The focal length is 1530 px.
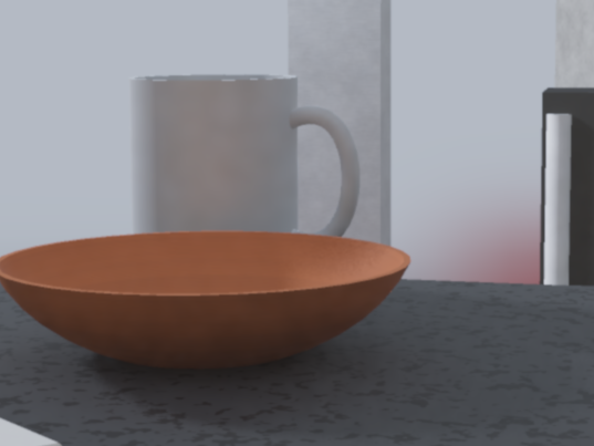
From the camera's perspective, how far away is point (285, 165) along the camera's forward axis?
2.638 ft

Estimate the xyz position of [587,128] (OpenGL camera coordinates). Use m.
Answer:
(0.330, 0.107, -1.736)

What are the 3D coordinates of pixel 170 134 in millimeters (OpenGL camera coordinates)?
(-65, 45, -784)

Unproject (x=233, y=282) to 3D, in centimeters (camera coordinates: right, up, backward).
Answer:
(-3.1, -2.9, -74.2)

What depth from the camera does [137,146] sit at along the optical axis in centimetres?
80.2

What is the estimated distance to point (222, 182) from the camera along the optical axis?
783 millimetres

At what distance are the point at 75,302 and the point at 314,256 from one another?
0.559ft

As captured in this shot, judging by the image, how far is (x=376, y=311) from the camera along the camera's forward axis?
0.76 m

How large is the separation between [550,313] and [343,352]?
13.5 centimetres

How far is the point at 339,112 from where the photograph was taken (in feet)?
9.43

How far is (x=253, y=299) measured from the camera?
58.5 centimetres

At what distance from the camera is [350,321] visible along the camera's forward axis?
631 mm

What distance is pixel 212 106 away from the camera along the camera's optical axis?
2.552 ft

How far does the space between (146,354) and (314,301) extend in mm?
72

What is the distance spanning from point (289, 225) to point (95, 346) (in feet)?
0.69

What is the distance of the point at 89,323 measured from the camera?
60.3 centimetres
